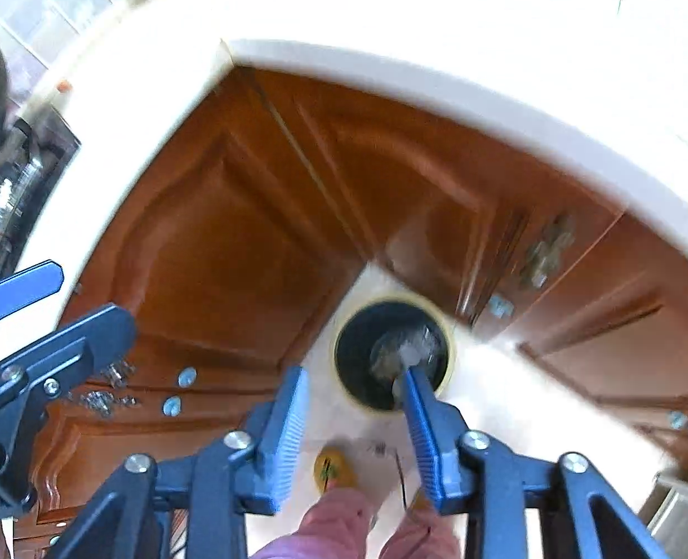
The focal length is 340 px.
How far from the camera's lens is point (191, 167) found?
317 mm

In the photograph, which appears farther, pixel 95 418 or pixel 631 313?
pixel 95 418

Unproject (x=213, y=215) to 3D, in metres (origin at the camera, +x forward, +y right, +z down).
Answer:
(0.382, -0.156, -0.077)

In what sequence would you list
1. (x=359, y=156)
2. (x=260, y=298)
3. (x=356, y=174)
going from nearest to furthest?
(x=359, y=156) < (x=356, y=174) < (x=260, y=298)

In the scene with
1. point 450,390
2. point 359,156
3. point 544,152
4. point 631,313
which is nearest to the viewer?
point 544,152

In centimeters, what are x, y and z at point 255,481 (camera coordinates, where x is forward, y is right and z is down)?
(6.5, -2.0, 4.5)

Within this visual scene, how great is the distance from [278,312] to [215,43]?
0.49 meters

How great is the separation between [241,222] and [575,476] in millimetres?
437

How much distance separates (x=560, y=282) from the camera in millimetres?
262

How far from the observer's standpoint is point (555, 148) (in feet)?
0.47

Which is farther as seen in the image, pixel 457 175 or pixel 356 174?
pixel 356 174

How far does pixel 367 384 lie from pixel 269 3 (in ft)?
2.45

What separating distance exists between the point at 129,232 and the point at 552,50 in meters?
0.38

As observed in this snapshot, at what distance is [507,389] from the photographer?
0.73 m

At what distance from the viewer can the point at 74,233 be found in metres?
0.22

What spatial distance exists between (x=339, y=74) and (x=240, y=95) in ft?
0.52

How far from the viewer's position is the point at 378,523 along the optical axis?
0.71 meters

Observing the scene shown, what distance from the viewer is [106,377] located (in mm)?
341

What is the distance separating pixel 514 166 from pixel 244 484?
0.677 feet

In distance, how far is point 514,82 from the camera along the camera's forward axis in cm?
13.2

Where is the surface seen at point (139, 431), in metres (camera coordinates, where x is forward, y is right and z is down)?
(0.449, -0.338, 0.247)

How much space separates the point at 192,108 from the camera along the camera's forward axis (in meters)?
0.26

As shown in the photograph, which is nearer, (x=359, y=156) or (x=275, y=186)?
(x=359, y=156)
